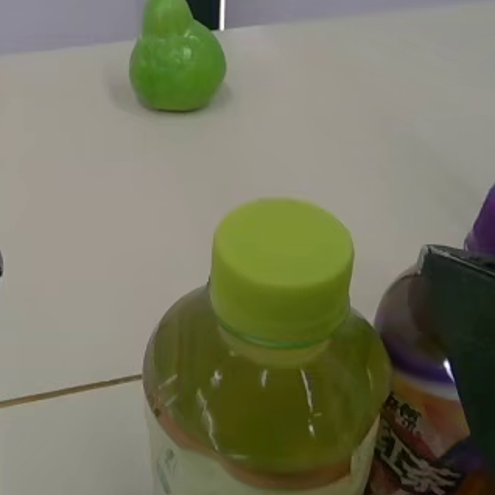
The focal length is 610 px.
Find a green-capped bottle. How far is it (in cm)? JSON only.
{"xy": [266, 411], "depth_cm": 12.9}
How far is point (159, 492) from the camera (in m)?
0.169
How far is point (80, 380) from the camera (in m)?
0.285
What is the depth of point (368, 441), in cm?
13.9
